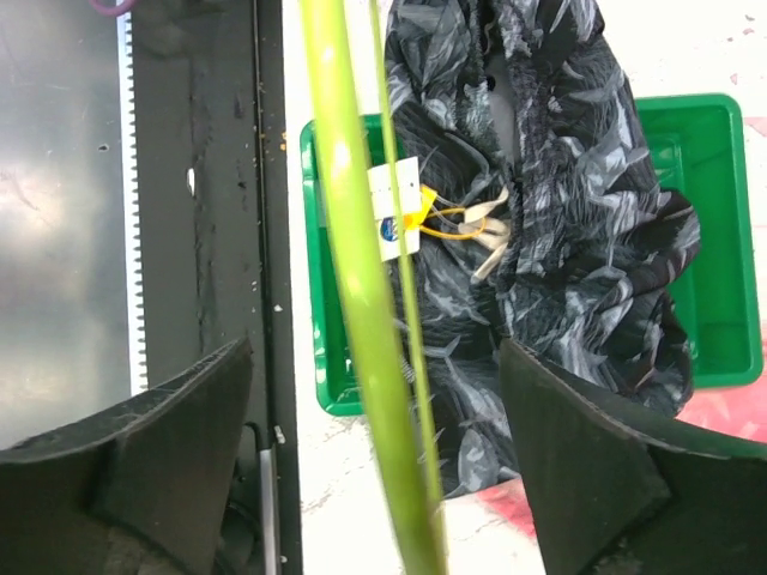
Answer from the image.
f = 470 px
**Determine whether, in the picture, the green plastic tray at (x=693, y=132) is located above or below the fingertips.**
above

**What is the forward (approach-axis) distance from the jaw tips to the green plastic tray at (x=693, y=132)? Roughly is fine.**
30 cm

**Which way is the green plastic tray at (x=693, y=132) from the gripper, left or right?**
right

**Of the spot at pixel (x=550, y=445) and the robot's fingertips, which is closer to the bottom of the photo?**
the spot at pixel (x=550, y=445)

